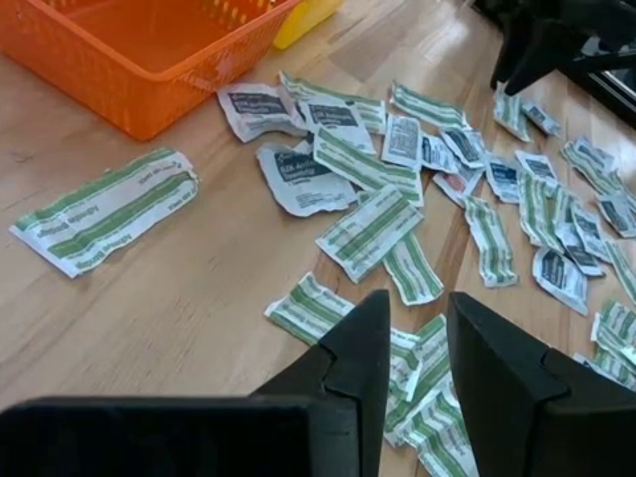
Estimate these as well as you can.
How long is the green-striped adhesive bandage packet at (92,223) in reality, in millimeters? It comes to about 81 mm.
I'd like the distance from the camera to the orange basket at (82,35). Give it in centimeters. 18.1 cm, roughly.
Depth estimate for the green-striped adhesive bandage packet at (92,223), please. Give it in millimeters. It's roughly 197 mm from the lens.
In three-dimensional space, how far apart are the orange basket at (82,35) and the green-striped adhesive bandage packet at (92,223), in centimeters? They're about 8.2 cm apart.
